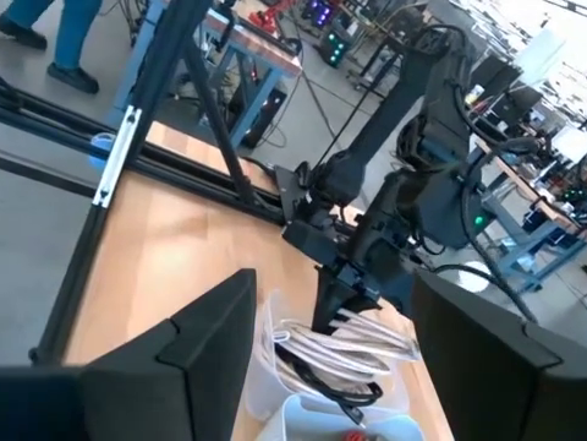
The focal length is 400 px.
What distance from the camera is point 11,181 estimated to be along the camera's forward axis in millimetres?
1536

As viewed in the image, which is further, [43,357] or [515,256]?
[515,256]

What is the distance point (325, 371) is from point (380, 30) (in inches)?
217.17

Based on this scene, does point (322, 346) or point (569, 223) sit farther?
point (569, 223)

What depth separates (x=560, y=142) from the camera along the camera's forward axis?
3.304 meters

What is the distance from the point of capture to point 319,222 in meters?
0.770

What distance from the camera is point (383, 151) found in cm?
70.1

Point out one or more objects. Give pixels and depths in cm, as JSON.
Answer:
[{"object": "coil", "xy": [339, 349], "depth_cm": 42.4}]

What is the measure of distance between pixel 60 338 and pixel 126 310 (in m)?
0.077

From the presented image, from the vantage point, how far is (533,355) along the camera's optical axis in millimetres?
62

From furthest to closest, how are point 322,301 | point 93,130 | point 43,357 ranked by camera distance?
point 93,130, point 322,301, point 43,357

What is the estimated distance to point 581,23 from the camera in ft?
13.588

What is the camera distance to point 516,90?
4148mm

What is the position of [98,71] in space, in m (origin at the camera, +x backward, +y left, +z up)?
(-2.448, 1.198, 0.914)

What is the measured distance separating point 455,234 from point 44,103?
0.620 metres

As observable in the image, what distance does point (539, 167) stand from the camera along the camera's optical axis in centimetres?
345.4

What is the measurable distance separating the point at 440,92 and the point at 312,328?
1.083 feet

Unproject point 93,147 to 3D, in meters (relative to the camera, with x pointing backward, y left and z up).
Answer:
(-0.609, 0.305, 0.111)
